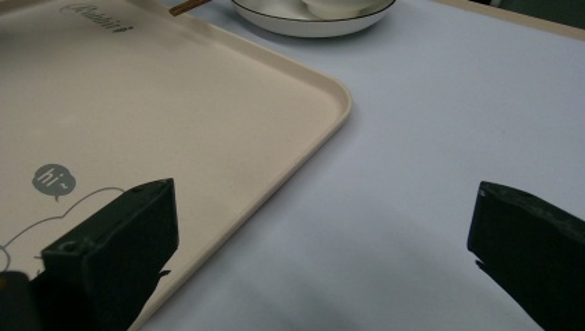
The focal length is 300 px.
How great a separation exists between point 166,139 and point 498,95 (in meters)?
0.262

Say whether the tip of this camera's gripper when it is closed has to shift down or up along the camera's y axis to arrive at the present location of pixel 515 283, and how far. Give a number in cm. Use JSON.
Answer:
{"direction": "down", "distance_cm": 2.3}

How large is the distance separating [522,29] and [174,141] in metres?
0.366

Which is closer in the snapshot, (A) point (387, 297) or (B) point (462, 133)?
(A) point (387, 297)

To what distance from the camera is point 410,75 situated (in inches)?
10.28

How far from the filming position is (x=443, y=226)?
167mm

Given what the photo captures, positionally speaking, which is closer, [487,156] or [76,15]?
[487,156]

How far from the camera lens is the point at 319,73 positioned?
0.238 metres

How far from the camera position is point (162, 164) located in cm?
19.1

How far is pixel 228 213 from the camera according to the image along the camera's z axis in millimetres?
169

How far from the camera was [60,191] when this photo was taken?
177 millimetres

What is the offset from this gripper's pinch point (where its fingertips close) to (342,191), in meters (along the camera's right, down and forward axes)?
(0.022, 0.009, 0.070)

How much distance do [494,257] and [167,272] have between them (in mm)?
136

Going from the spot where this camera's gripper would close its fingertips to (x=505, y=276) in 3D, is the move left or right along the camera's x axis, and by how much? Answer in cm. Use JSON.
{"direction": "right", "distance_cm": 4.6}

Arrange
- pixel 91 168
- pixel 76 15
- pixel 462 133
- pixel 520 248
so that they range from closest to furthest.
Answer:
pixel 520 248, pixel 91 168, pixel 462 133, pixel 76 15

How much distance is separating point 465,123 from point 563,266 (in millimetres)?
184

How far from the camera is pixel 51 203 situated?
17.2 centimetres

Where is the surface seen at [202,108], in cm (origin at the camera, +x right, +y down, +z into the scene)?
(-6.8, -4.3, 22.6)

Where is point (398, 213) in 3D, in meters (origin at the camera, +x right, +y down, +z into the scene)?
(0.061, 0.028, 0.173)

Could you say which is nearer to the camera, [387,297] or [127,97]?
[387,297]

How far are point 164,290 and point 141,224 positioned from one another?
0.264 feet

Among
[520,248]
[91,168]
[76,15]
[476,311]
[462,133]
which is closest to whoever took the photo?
[520,248]

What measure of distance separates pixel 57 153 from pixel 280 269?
0.546ft

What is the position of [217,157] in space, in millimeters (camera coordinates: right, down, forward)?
(-48, -5, 195)

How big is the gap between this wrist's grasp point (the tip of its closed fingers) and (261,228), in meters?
0.066

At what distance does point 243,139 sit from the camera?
0.205 metres

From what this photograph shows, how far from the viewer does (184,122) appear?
0.710 feet
